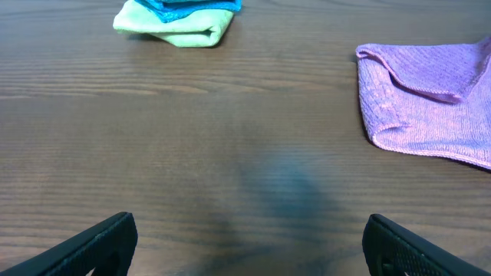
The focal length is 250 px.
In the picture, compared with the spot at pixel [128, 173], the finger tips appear lower.
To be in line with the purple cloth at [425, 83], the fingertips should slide 22.3cm to the right.
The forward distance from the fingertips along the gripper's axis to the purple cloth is 23.8cm.
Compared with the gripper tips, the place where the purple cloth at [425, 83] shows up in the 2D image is higher.
